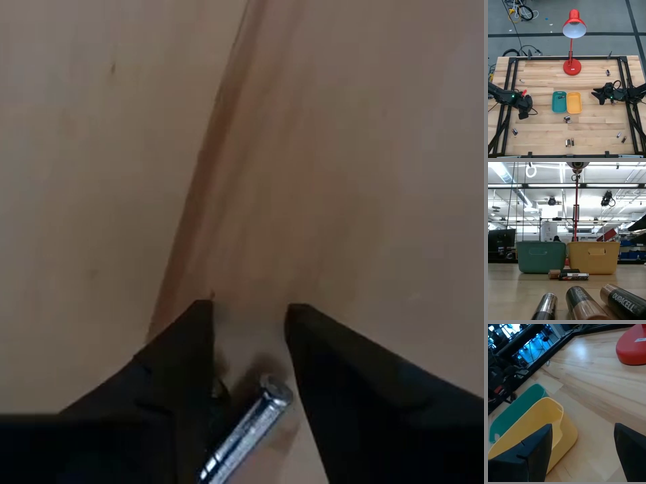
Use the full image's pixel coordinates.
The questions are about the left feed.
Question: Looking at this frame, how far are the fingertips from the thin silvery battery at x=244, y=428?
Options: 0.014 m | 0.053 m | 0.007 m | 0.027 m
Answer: 0.027 m

